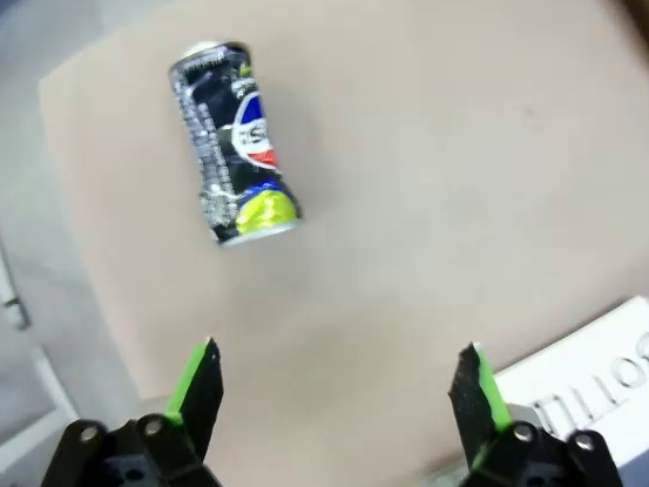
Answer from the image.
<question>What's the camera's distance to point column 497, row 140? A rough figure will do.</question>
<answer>Looks like 253 millimetres.</answer>
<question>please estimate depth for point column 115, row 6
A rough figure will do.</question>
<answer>Around 1145 millimetres.</answer>
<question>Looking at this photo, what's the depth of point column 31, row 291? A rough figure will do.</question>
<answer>Somewhere near 1179 millimetres.</answer>
